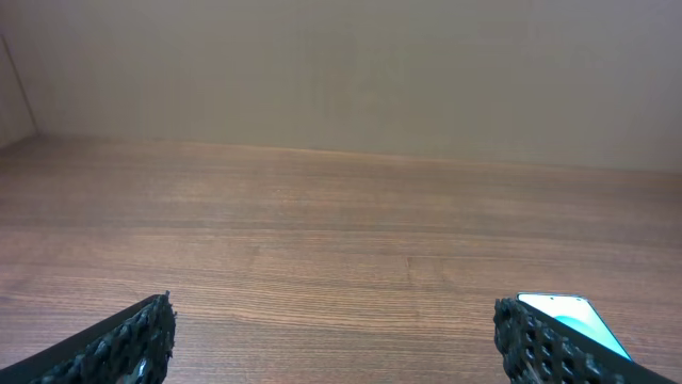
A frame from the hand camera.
In which direction and by how much should the end effector translate sideways to align with the phone at (569, 308)? Answer in a sentence.
I need to move sideways to line up with the phone at (569, 308), and the move is 8.5 inches to the right.
How far does the hand need to go straight ahead to be even with the phone at (569, 308)? Answer in a sentence.
The forward offset of the phone at (569, 308) from the gripper's fingertips along the tool axis is 6.8 inches.
